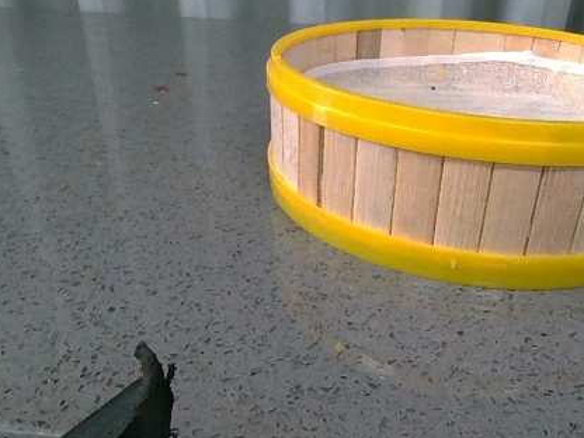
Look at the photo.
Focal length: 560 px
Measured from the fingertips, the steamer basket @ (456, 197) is 0.122 meters away.
